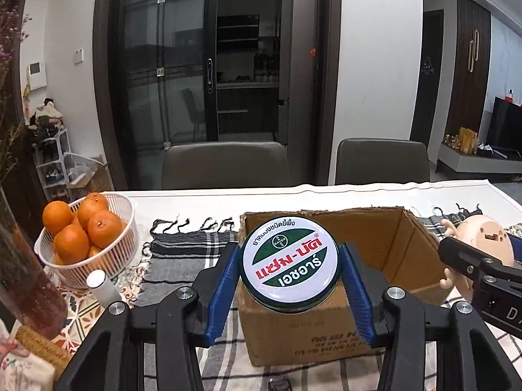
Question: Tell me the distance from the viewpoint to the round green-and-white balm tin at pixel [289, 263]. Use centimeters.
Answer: 10.5 centimeters

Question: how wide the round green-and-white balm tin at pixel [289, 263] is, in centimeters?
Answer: 4.5 centimeters

